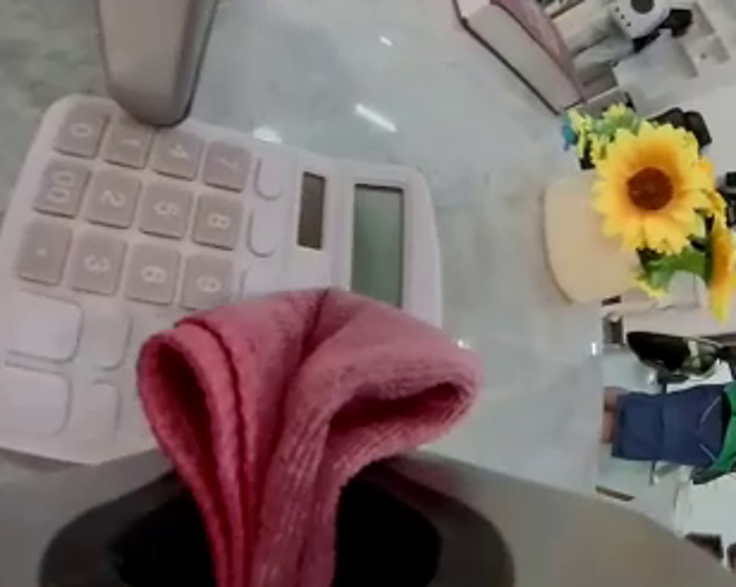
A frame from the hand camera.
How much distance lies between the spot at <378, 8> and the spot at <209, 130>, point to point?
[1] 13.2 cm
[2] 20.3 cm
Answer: 2
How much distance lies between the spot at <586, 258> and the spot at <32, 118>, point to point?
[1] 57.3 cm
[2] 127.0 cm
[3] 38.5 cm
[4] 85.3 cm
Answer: 3
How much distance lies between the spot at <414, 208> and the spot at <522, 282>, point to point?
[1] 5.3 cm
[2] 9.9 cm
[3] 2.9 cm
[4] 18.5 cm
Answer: 4
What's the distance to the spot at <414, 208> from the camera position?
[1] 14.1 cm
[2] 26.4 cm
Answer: 1
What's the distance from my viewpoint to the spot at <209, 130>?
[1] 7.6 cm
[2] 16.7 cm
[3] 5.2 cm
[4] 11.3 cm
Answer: 4
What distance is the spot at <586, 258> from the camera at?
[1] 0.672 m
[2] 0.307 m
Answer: 2
